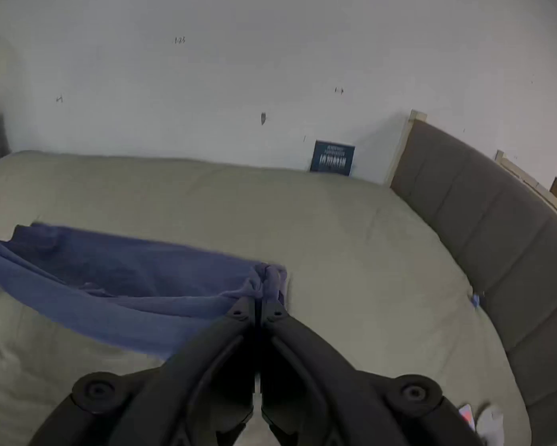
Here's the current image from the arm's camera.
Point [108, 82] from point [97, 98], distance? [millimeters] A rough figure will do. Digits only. 89
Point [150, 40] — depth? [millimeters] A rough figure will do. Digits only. 546
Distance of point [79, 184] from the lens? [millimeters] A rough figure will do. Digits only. 547
